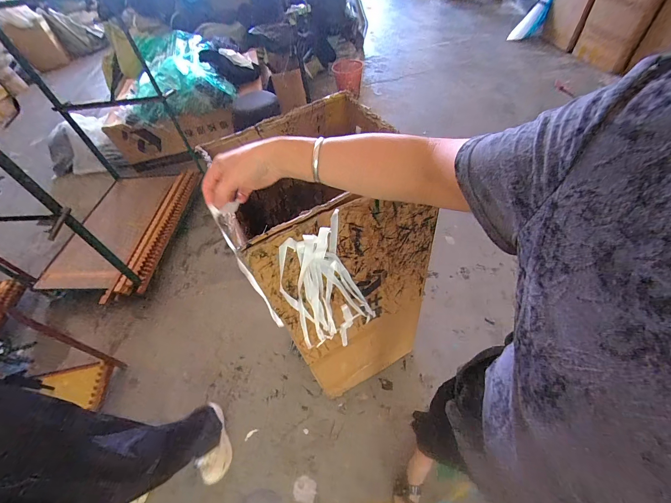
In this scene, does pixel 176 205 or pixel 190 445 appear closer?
pixel 190 445

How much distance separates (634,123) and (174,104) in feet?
6.94

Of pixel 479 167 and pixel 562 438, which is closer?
pixel 562 438

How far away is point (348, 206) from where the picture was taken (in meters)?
0.55

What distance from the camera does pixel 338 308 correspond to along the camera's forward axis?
78.6 centimetres

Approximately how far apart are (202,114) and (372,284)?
194.8 centimetres

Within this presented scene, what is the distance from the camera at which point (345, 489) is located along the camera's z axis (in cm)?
105.9

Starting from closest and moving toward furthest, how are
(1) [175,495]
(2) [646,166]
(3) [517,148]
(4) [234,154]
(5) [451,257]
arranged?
(2) [646,166], (3) [517,148], (4) [234,154], (1) [175,495], (5) [451,257]

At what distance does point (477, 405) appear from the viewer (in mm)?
399

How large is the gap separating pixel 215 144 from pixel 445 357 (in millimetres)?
1165

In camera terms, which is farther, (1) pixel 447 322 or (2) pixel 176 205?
(2) pixel 176 205

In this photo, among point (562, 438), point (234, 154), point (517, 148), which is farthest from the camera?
point (234, 154)

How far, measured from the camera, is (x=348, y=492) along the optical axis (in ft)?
3.46

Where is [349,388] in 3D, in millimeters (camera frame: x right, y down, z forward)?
(57, 561, 1225)

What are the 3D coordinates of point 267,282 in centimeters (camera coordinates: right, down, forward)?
(-13.5, 6.2, 59.1)

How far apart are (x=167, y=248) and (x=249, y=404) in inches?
40.00

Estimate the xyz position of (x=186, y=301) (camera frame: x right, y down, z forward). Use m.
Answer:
(-0.823, 0.278, 1.642)

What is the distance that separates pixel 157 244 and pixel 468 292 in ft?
5.63

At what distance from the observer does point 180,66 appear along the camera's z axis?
2.02 meters

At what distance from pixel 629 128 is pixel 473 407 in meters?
0.36

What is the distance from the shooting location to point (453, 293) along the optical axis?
1.50 m

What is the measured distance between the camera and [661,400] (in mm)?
163

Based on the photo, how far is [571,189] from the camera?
0.20 meters
